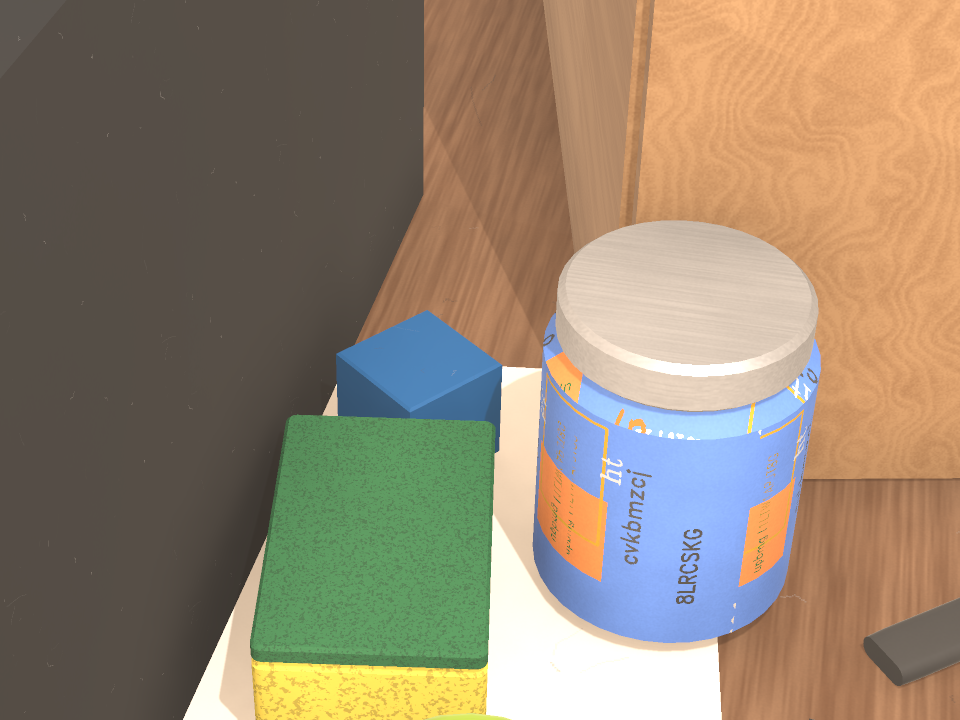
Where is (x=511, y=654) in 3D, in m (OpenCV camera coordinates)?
(0.009, 0.081, 0.535)

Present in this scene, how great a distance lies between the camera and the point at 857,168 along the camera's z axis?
52.6cm

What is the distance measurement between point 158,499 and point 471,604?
87mm

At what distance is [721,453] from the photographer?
49.0 centimetres

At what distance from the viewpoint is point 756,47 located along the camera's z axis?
50.2 centimetres

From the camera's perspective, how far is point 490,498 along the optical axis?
53.1 cm

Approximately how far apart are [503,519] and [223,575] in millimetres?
91

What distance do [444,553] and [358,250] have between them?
0.481 ft

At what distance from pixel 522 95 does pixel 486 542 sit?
0.992 feet

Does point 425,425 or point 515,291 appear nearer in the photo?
point 425,425

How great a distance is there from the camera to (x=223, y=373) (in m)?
0.501

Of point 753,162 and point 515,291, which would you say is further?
point 515,291

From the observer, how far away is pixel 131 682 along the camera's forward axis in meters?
0.466

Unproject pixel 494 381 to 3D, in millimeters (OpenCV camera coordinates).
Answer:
(4, 6, 581)

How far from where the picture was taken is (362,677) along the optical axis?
490 mm

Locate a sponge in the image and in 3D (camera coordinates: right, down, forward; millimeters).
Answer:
(376, 571), at (-27, 55, 507)

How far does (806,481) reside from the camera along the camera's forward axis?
1.958 feet
